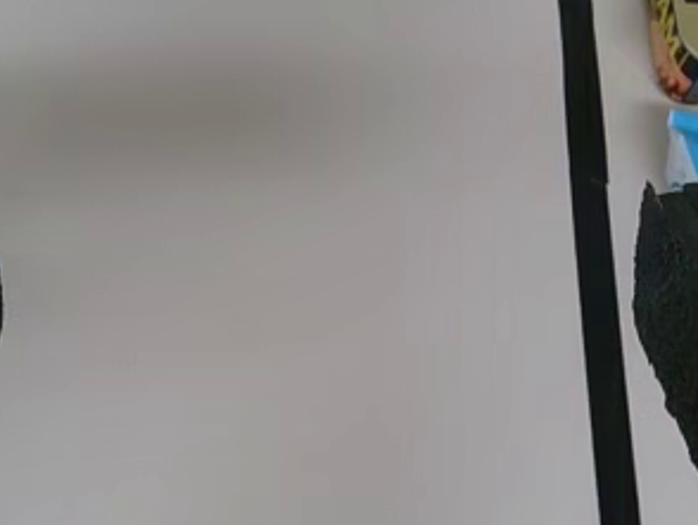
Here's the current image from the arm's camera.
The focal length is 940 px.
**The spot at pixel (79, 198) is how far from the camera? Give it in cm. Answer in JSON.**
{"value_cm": 47.0}

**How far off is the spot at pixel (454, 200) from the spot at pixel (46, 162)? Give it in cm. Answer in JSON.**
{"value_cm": 20.8}

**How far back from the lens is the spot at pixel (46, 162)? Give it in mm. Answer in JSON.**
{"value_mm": 476}

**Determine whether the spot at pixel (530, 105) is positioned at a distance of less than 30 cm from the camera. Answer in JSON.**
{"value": false}

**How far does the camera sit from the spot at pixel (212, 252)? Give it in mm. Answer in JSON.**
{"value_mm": 460}

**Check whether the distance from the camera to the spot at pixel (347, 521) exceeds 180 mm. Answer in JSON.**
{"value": true}

